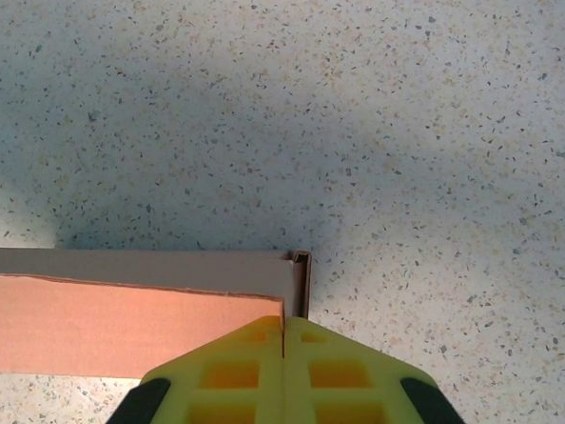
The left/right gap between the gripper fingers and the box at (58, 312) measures 7.3 cm left.
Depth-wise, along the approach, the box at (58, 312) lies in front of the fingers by 2.3 cm.
